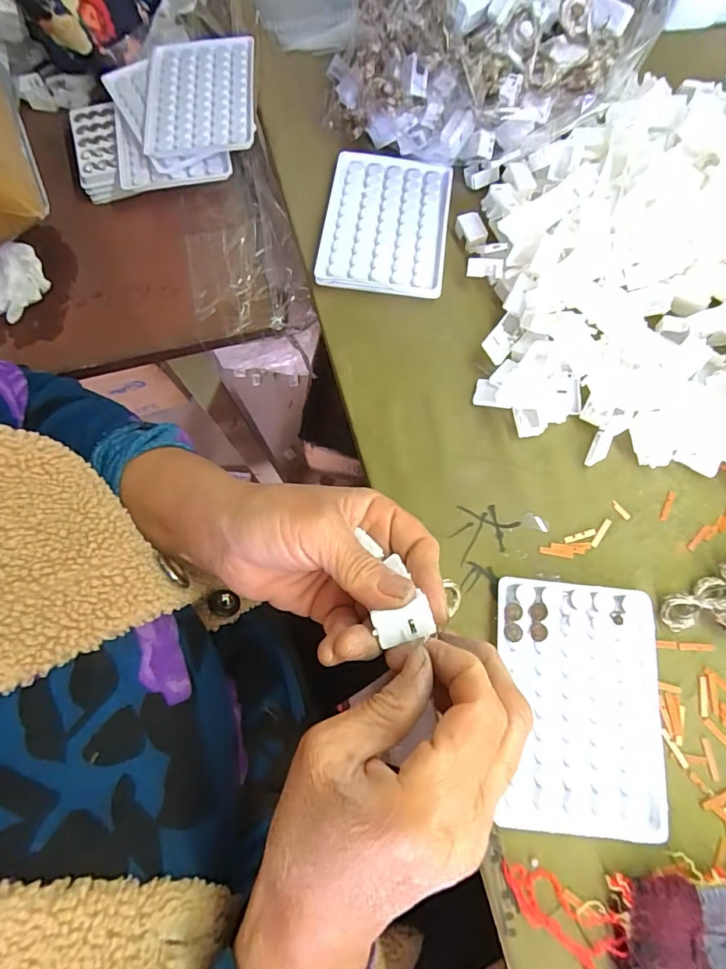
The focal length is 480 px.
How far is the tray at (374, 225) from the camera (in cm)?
38.0
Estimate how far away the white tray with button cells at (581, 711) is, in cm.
27.8
